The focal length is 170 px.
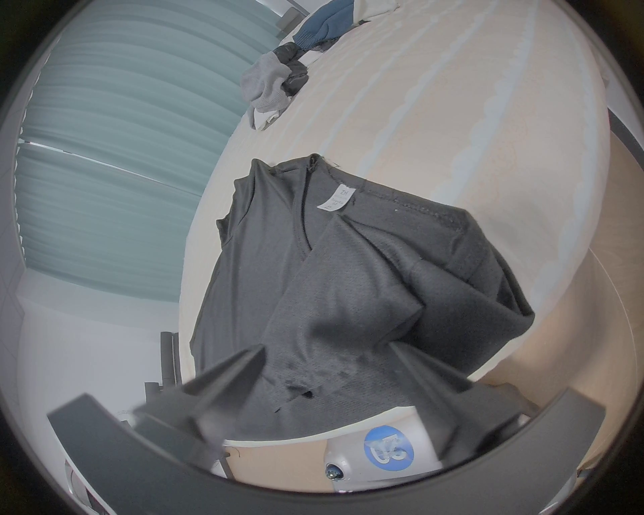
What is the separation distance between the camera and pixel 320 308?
125 mm

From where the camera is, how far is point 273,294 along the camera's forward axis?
18.1 cm

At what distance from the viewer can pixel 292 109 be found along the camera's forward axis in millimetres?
289

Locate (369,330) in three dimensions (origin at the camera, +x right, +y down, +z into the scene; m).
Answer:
(0.028, 0.043, 0.096)

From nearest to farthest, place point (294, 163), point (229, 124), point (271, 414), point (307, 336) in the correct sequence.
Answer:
point (307, 336), point (271, 414), point (294, 163), point (229, 124)

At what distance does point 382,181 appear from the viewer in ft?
0.405

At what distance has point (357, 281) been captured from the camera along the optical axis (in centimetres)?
11.1

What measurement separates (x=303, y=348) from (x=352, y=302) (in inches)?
2.06

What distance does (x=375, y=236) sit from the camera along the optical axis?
11.2 cm

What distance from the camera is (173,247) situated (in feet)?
5.037

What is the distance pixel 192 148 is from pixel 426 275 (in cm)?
176.8

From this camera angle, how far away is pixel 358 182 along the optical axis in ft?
0.433

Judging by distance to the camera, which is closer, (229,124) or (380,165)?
(380,165)

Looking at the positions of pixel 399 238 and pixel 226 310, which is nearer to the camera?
pixel 399 238

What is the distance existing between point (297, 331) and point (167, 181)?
181.6 cm

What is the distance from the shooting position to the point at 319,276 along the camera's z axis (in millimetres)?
134

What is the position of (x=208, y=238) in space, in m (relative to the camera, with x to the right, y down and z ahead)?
(-0.386, -0.066, 0.528)

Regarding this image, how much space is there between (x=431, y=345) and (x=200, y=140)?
5.834 ft

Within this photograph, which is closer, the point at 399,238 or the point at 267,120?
the point at 399,238

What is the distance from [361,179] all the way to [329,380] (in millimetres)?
152

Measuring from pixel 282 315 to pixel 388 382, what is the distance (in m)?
0.101

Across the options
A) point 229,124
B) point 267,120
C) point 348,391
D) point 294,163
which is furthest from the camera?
point 229,124

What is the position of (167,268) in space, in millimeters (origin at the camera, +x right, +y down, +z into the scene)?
(-1831, 126, 1639)
